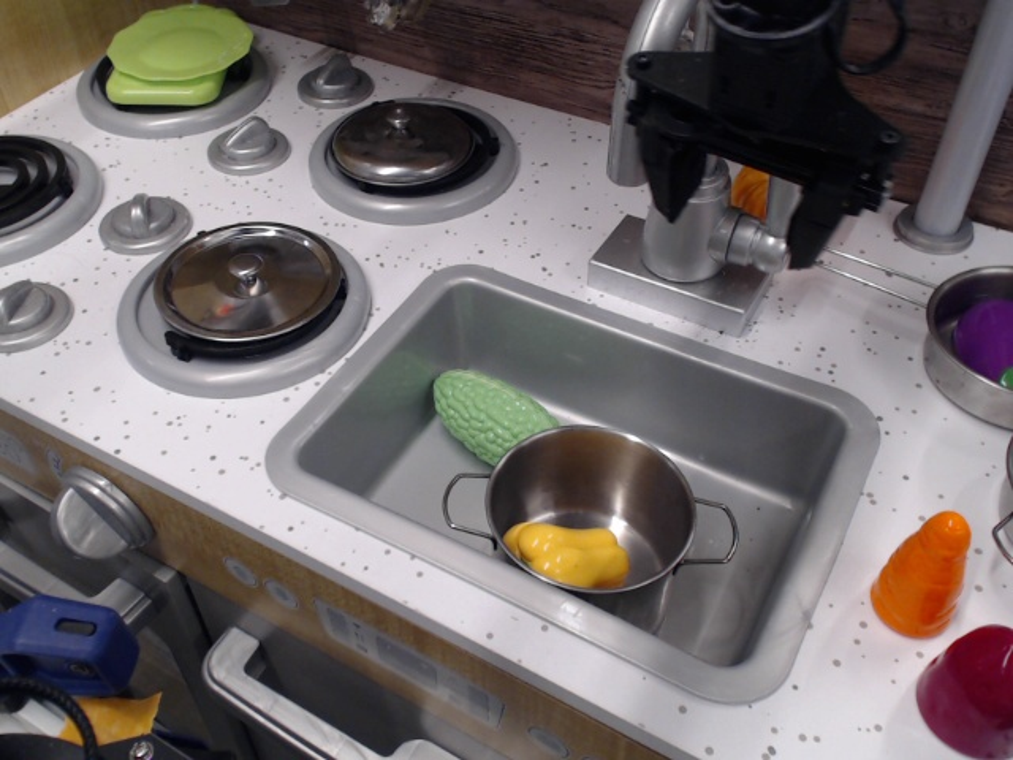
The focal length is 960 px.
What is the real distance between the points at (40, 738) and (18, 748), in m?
0.006
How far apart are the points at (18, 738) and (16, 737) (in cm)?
0.1
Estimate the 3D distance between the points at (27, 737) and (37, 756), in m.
0.007
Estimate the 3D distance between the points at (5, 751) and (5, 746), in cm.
0.1
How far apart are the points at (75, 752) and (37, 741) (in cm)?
1.2
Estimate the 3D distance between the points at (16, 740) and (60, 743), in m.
0.013
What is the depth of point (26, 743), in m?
0.270
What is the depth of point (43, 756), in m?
0.268
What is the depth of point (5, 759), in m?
0.267
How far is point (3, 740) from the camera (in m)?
0.271
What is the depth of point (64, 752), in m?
0.268
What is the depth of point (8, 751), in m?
0.269
